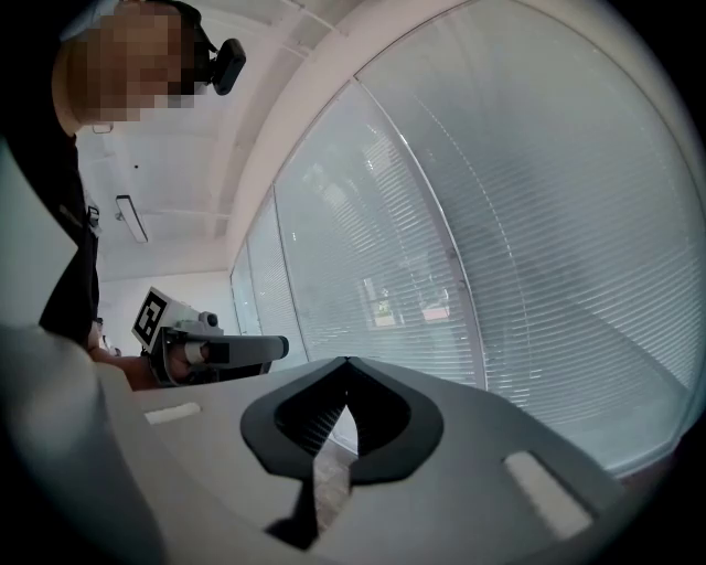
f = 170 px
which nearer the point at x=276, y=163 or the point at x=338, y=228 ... The point at x=338, y=228.
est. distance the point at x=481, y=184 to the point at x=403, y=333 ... 59.3cm.
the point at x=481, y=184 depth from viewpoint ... 39.8cm.
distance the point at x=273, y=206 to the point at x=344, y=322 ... 119.7cm.
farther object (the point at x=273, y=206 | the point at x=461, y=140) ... The point at x=273, y=206.
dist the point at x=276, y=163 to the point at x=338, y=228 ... 109.7cm.
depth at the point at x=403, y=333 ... 63.1cm.
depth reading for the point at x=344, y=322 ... 84.9cm.
